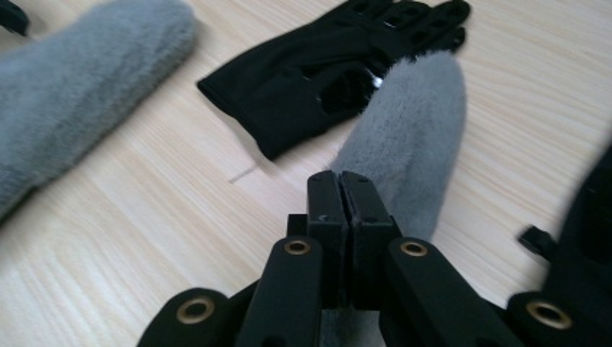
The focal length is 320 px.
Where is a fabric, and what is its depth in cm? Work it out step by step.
Position in the image: (77, 78)
Endpoints: (44, 40), (108, 131)
Apparent span = √((108 − 44)² + (131 − 40)²) = 111 px
True span ≈ 6.9 cm
Distance from the camera = focal length × true span / apparent span = 320 × 6.9 / 111 = 19.9 cm
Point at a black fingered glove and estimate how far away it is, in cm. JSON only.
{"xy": [298, 84], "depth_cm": 21.4}
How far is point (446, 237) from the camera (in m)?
0.181
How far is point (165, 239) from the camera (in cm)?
18.2
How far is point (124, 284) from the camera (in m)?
0.170
